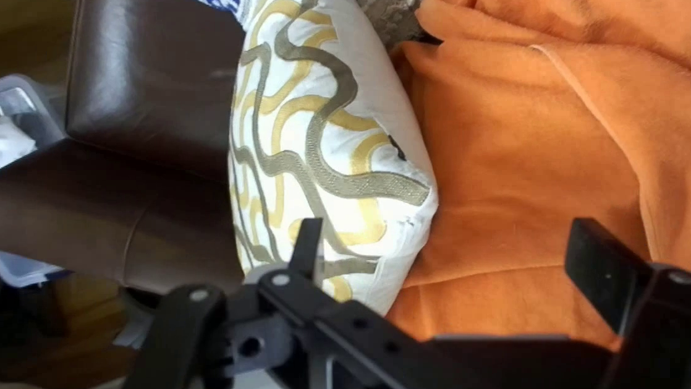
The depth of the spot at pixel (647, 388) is 0.071 m.
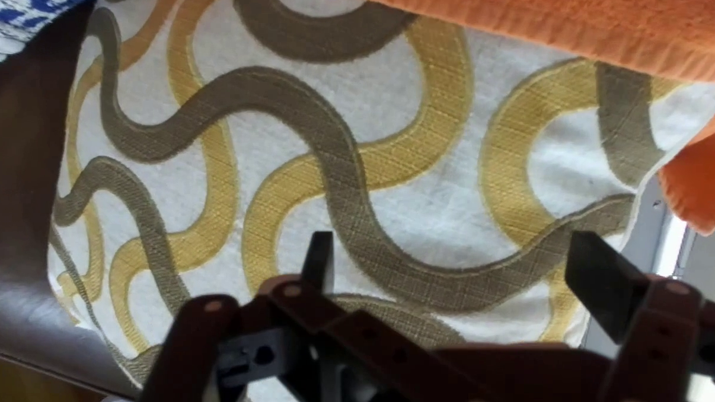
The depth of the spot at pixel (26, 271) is 0.438 m.
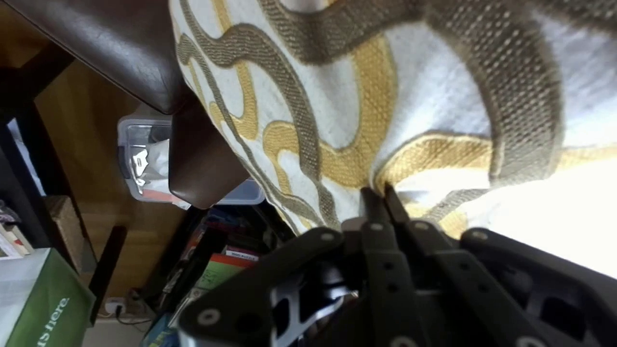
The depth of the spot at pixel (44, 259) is 0.987 m.
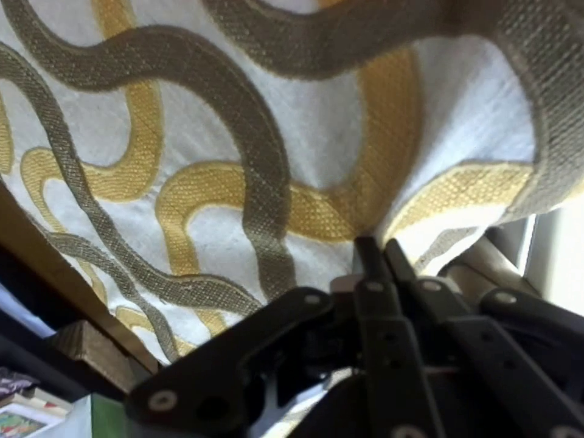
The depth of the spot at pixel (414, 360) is 0.089 m.
